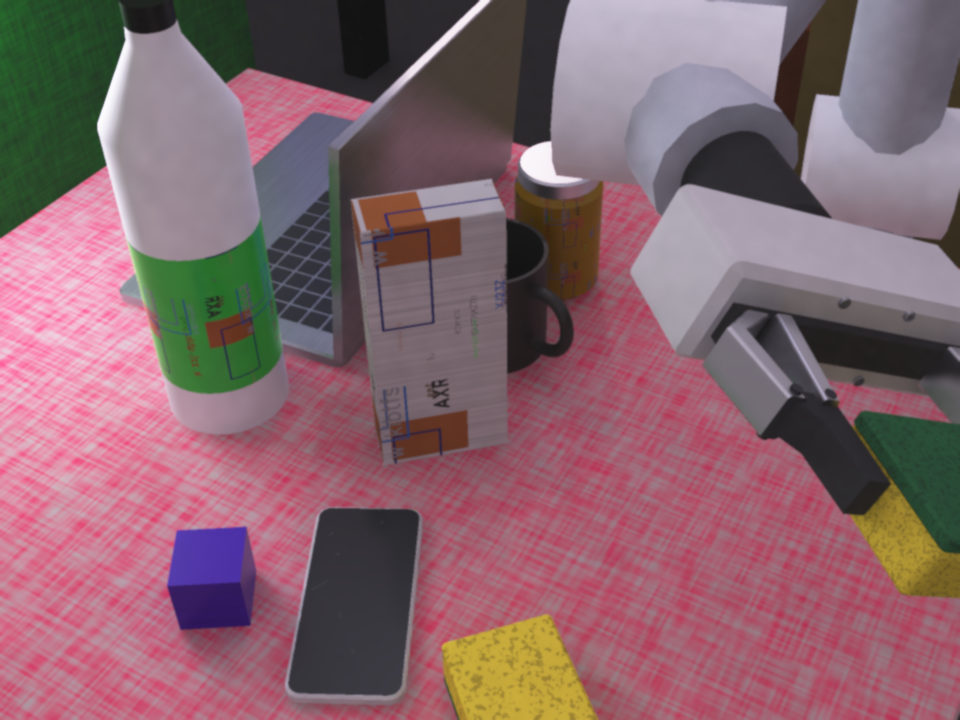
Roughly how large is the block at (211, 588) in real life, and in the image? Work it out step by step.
Actual span ≈ 5.9 cm
Opposite edges: (208, 529), (214, 627)
Apparent span = √((214 − 208)² + (627 − 529)²) = 98 px
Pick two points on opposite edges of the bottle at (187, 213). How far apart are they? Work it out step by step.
Actual span ≈ 8.5 cm
Opposite edges: (123, 225), (257, 202)
Apparent span = √((257 − 123)² + (225 − 202)²) = 136 px
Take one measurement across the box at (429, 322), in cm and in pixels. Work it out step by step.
Actual span ≈ 9.1 cm
Opposite edges: (365, 330), (506, 314)
Apparent span = √((506 − 365)² + (330 − 314)²) = 142 px
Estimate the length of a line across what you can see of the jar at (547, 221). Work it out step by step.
Actual span ≈ 6.4 cm
Opposite edges: (518, 221), (601, 221)
Apparent span = 601 − 518 = 83 px
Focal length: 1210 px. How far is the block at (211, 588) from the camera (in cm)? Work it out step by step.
Depth = focal length × actual span ÷ apparent span = 1210 × 5.9 ÷ 98 = 72.8 cm
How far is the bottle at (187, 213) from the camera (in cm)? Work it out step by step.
Depth = focal length × actual span ÷ apparent span = 1210 × 8.5 ÷ 136 = 75.6 cm
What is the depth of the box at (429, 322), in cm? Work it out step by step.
Depth = focal length × actual span ÷ apparent span = 1210 × 9.1 ÷ 142 = 77.5 cm
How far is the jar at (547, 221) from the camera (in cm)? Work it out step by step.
Depth = focal length × actual span ÷ apparent span = 1210 × 6.4 ÷ 83 = 93.3 cm
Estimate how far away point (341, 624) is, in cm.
73.1
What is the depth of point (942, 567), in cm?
37.1
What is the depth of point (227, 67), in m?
1.247
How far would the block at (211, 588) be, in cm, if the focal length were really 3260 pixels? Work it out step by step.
Depth = focal length × actual span ÷ apparent span = 3260 × 5.9 ÷ 98 = 196.3 cm
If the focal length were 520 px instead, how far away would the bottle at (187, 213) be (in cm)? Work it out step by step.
Depth = focal length × actual span ÷ apparent span = 520 × 8.5 ÷ 136 = 32.5 cm
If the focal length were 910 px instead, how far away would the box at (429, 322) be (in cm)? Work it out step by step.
Depth = focal length × actual span ÷ apparent span = 910 × 9.1 ÷ 142 = 58.3 cm
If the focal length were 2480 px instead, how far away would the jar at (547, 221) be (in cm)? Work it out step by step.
Depth = focal length × actual span ÷ apparent span = 2480 × 6.4 ÷ 83 = 191.2 cm
